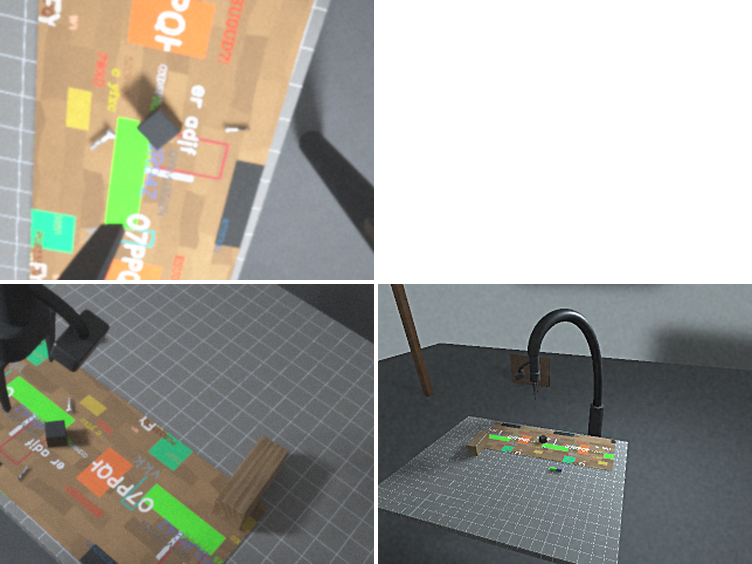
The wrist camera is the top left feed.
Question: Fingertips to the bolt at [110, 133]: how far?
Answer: roughly 24.1 centimeters

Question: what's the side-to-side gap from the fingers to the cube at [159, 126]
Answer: Best guess: 5.8 centimeters to the left.

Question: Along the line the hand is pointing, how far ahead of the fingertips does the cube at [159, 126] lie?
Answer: That'd be 19.1 centimeters.

